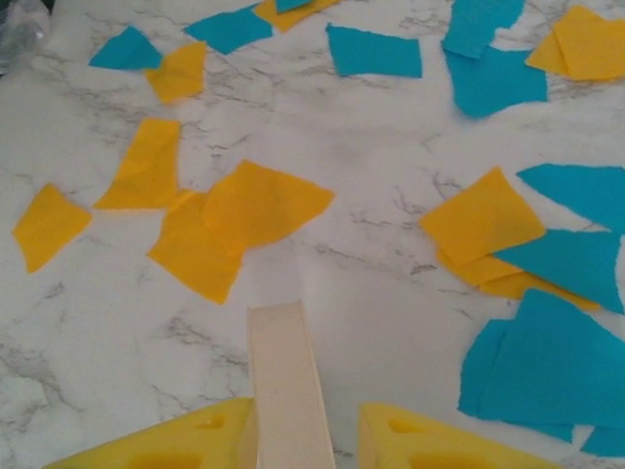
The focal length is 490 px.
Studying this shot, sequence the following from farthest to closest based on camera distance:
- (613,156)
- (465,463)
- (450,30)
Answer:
(450,30) > (613,156) > (465,463)

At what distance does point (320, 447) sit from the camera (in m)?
0.13

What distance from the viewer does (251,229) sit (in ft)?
0.98

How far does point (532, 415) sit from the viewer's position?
235 mm

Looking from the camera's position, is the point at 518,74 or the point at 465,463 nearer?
the point at 465,463

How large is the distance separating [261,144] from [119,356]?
6.28 inches

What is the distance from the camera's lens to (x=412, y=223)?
28.8 centimetres

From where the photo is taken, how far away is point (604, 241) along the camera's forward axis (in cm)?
26.8

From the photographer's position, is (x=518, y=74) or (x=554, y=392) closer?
(x=554, y=392)

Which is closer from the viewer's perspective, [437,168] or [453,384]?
[453,384]

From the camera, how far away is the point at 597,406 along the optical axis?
0.23m

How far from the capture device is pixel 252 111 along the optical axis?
1.114 feet

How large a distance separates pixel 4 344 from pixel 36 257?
56mm

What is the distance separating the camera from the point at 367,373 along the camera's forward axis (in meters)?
0.25

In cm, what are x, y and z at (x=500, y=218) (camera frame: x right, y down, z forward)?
(10.8, -0.9, 28.0)

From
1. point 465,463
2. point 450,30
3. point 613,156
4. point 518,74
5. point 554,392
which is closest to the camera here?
point 465,463

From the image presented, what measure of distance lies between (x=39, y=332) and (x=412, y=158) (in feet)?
0.83

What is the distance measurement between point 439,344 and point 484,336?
2.3 centimetres

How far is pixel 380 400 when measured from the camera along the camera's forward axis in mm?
248

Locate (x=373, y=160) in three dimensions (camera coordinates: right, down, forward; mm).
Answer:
(39, -47, 310)

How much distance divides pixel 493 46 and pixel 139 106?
257mm

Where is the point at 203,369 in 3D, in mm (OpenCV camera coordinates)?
(-60, 75, 266)

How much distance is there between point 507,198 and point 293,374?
7.55 inches
